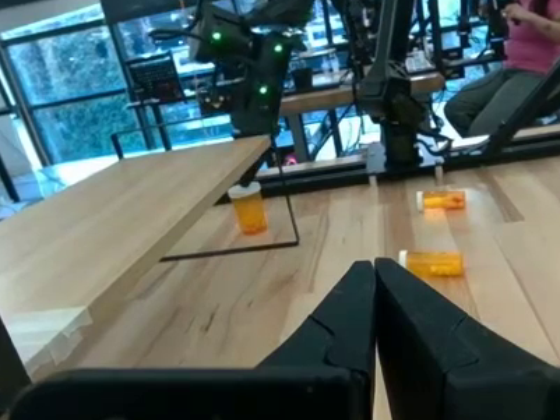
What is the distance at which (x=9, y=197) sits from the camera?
4.19 meters

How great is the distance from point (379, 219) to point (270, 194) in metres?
0.25

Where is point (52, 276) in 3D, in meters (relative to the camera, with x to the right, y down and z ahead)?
(-0.125, 0.037, 0.265)

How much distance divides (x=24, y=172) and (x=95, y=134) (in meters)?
0.72

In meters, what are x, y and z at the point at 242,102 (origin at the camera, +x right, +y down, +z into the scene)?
(-0.048, -0.142, 0.601)

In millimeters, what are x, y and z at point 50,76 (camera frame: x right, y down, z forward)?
(-2199, -1301, 4582)

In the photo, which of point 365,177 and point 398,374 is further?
point 365,177

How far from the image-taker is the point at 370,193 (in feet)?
2.31

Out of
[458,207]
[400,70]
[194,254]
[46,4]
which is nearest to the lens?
[458,207]

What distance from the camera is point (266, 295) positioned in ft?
1.61

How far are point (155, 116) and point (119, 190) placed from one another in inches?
168.52

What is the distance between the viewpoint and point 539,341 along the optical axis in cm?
32.7

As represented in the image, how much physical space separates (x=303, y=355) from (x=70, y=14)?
5.19 metres

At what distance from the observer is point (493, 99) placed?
197.3 centimetres

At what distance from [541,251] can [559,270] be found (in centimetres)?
3.8

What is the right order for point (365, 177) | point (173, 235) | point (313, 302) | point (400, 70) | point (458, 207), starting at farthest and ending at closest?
point (365, 177), point (400, 70), point (458, 207), point (313, 302), point (173, 235)

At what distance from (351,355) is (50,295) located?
0.22 metres

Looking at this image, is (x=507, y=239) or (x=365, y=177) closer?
(x=507, y=239)

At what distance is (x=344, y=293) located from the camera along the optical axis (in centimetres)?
8.4

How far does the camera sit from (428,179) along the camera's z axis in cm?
70.7

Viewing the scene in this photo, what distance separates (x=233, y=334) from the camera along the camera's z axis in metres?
0.43

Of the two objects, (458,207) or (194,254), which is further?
(194,254)

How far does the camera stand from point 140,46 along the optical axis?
4522mm
